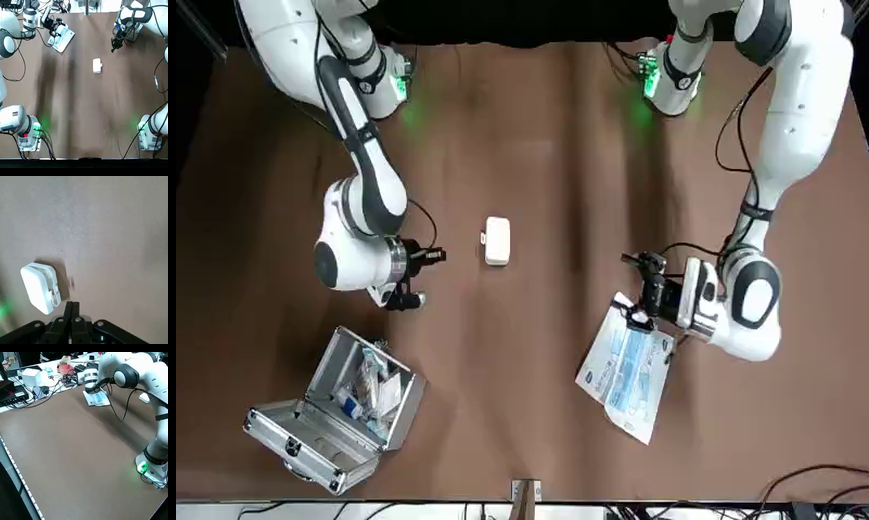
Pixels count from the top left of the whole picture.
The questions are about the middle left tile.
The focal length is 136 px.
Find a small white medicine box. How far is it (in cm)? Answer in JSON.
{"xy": [40, 288], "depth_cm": 27.3}
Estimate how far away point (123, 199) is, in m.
0.18
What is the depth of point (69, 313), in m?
0.12
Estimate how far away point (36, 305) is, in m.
0.32
